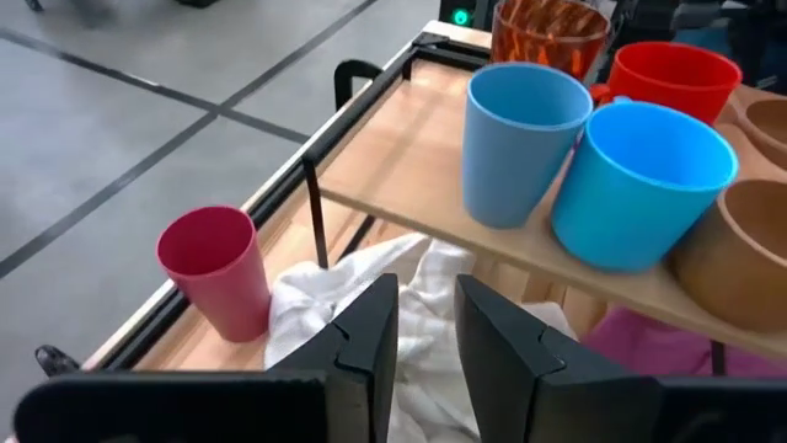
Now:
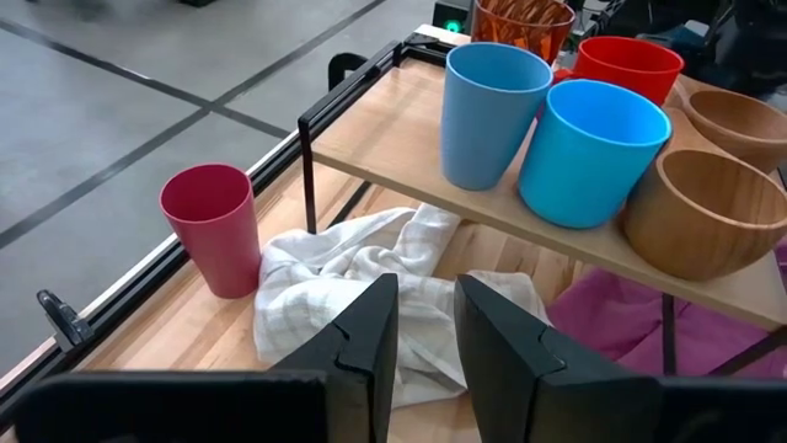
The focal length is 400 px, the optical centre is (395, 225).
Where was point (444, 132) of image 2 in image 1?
[465, 166]
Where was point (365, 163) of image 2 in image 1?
[377, 199]
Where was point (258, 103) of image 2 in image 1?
[266, 105]
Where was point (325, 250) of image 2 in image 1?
[339, 284]
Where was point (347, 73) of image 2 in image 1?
[353, 80]
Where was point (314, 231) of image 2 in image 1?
[325, 265]
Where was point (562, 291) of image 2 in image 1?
[595, 325]
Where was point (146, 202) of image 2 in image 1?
[158, 217]
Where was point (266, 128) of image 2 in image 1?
[276, 130]
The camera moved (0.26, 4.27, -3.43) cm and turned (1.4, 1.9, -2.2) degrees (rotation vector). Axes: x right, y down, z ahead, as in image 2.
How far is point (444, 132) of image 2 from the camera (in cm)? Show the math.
Same point in image 1: (465, 166)
Lens distortion: small
Without the rotation = (465, 166) rotated by (-1.4, -1.9, 2.2) degrees = (453, 179)
Parallax in y = 179 - 132 = 47 px
Pixels from centre = 179 - 225 = -46 px
Depth = (focal length * move down - pixels from centre * move ahead) / parallax = (400 * 4.27 - (-46) * (-3.43)) / 47 = (1708 - 157.78) / 47 = 1550.22 / 47 = 33.0 cm
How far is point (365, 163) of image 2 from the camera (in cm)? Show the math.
Same point in image 1: (377, 199)
Lens distortion: small
Without the rotation = (377, 199) rotated by (-1.4, -1.9, 2.2) degrees = (365, 208)
Parallax in y = 208 - 163 = 45 px
Pixels from centre = 208 - 225 = -17 px
Depth = (focal length * move down - pixels from centre * move ahead) / parallax = (400 * 4.27 - (-17) * (-3.43)) / 45 = (1708 - 58.31) / 45 = 1649.69 / 45 = 36.7 cm
